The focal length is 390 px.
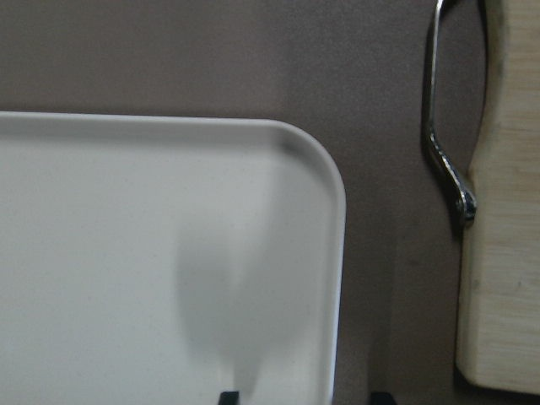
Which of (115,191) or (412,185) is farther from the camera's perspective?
(115,191)

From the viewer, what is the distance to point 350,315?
0.525 ft

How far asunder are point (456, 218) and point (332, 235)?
0.162 ft

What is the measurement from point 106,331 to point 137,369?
22 millimetres

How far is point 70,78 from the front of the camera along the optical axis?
7.52 inches

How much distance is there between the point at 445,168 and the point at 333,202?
0.04m

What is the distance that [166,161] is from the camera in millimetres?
176

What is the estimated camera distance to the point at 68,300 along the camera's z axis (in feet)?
0.59

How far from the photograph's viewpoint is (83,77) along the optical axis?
0.19 meters

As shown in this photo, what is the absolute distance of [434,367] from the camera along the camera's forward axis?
154 mm

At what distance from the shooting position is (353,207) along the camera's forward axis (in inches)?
6.35

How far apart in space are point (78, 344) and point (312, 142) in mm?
141

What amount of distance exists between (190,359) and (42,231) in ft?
0.30

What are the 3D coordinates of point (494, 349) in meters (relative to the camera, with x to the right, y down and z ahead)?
(0.081, 0.054, 0.140)

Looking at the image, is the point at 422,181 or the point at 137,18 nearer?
the point at 422,181

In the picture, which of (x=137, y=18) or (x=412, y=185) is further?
(x=137, y=18)

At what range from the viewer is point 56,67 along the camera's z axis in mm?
193

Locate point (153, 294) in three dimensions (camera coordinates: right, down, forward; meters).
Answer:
(-0.052, 0.042, 0.174)

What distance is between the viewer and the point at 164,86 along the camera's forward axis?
17.8 cm

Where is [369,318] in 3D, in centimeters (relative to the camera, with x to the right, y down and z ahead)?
(4.0, 4.8, 15.9)

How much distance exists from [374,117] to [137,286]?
12.7 cm
